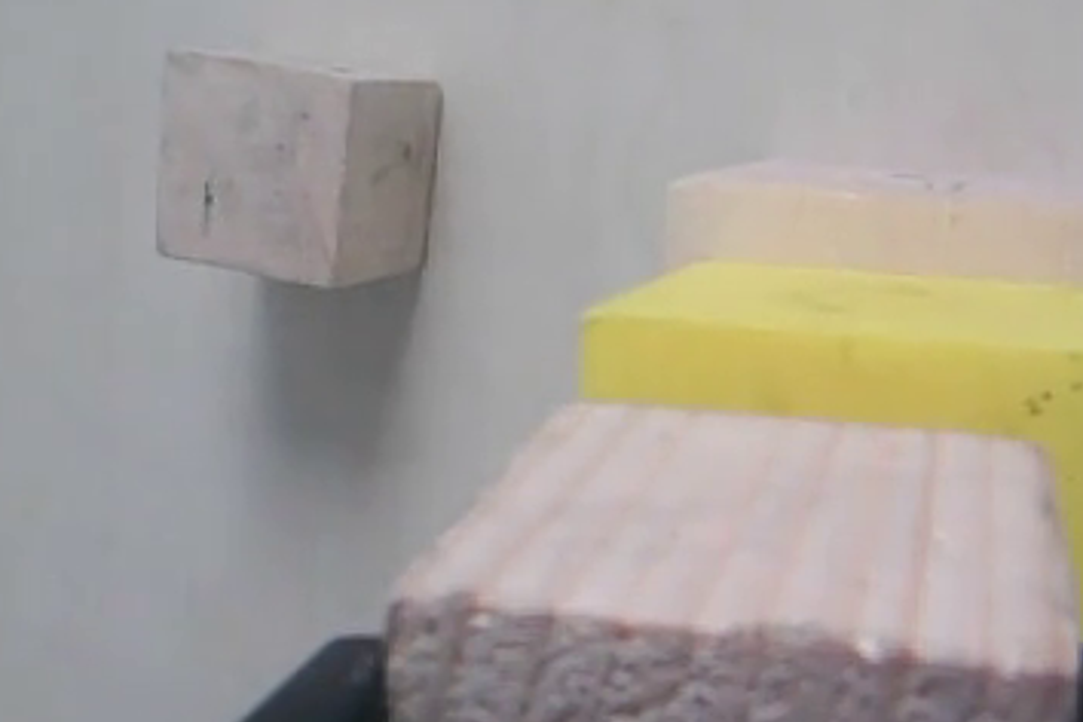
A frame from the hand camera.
### Ignore everything else; how wide is the smallest bare wood cube at (298,166) (mm)? Digits only.
53

### If I'm looking through this camera, how far away is the smallest bare wood cube at (298,166) (mm)? Digits only.
281

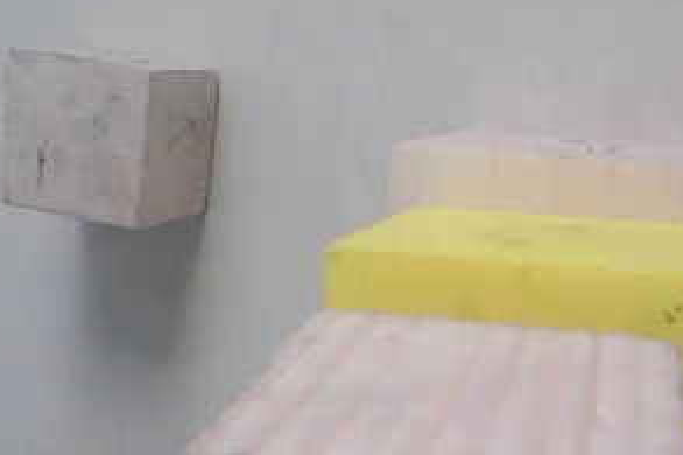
### Ignore everything else; how wide is the smallest cube at (113,136) (mm)? Digits only.
53

### If I'm looking through this camera, how far away is the yellow cube at (541,292) (mm)? Digits only.
162

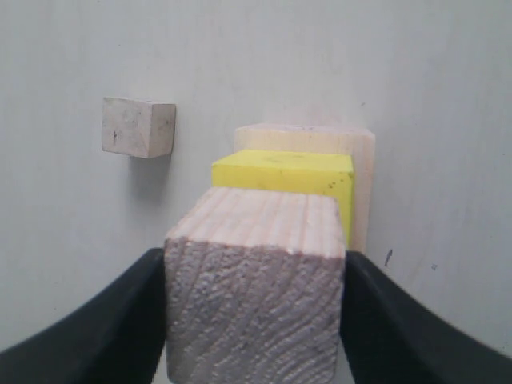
### If I'm looking through this camera, how far away is the smallest cube at (138,127) (mm)? Digits only.
282

